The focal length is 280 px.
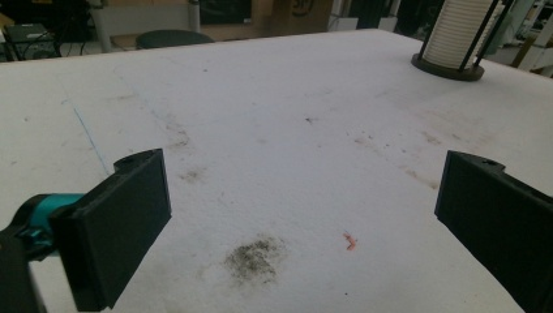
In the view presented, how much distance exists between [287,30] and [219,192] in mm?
2367

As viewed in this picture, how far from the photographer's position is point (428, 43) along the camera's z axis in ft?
1.45

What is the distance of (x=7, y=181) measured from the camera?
0.17m

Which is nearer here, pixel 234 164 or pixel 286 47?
pixel 234 164

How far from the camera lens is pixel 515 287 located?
70mm

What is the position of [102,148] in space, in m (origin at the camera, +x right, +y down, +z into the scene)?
(-0.125, -0.006, 0.202)

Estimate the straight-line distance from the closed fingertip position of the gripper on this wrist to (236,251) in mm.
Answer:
61

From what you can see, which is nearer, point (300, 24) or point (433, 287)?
point (433, 287)

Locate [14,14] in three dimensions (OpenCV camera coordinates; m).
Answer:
(-1.734, -0.939, 1.872)

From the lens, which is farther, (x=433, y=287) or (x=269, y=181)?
(x=269, y=181)

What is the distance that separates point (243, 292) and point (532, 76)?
62.7cm

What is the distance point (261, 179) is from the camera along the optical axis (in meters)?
0.19

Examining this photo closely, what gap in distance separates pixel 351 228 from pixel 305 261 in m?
0.04

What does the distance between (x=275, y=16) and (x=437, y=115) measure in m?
2.36

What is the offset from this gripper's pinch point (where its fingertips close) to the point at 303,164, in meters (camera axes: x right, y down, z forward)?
(0.010, -0.001, 0.098)

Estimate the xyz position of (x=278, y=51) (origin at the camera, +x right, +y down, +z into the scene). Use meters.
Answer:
(0.003, -0.164, 0.441)

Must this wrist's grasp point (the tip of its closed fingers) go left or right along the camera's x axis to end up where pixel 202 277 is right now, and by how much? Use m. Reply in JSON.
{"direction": "left", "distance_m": 0.044}

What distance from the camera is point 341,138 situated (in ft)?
0.81

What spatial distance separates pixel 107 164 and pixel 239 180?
0.291 feet

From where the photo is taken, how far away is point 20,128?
0.689ft

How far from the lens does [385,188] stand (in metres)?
0.20

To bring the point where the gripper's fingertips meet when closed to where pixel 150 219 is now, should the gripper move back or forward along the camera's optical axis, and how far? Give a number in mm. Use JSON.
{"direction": "back", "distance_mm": 35}

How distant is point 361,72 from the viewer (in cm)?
40.4

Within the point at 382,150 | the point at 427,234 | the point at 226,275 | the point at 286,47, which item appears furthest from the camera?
the point at 286,47

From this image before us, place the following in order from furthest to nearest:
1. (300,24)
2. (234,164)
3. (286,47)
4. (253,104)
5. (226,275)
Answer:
(300,24), (286,47), (253,104), (234,164), (226,275)

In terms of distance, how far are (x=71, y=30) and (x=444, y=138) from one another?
2.31 m

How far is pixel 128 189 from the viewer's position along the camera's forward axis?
69mm
